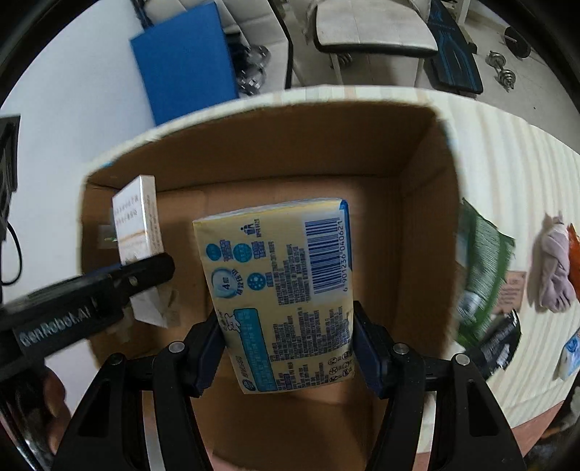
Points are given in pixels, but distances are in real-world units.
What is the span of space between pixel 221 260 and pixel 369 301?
0.146 metres

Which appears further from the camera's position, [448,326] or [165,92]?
[165,92]

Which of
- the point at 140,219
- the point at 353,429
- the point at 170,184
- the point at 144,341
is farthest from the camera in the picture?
the point at 144,341

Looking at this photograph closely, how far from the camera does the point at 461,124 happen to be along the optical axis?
155 millimetres

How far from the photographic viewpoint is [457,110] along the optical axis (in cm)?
15.5

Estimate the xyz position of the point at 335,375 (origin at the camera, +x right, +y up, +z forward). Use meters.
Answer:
(0.023, -0.062, 0.093)

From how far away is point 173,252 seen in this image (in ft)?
0.798

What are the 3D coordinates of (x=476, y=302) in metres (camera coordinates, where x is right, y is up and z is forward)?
(0.142, -0.043, 0.119)

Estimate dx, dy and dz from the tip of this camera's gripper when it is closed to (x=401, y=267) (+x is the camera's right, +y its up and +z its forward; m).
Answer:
(0.094, 0.018, 0.040)

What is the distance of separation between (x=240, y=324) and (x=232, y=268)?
2.5 centimetres

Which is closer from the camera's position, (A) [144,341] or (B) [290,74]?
(A) [144,341]

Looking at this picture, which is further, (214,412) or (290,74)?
(290,74)

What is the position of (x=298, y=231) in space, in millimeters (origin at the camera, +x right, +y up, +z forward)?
(4, 5, 80)

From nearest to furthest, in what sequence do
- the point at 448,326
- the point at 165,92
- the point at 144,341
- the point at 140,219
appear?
the point at 448,326 → the point at 140,219 → the point at 144,341 → the point at 165,92

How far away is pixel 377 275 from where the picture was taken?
7.07 inches

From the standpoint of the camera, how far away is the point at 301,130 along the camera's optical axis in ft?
0.403

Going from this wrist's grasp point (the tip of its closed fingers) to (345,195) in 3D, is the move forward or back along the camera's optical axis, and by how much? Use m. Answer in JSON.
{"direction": "forward", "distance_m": 0.057}

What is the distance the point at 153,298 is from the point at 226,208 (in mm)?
120

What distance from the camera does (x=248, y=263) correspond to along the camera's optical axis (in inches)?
3.23

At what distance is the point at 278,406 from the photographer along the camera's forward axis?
7.39 inches

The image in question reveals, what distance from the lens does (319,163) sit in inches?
6.71

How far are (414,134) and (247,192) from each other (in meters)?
0.159

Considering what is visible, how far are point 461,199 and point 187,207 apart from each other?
0.821 feet

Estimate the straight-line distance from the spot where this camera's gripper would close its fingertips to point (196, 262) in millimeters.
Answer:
147

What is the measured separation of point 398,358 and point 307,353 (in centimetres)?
4.0

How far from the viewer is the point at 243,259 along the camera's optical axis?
0.082 metres

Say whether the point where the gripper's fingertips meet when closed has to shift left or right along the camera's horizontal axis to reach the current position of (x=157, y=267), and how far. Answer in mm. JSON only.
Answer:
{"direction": "left", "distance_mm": 81}
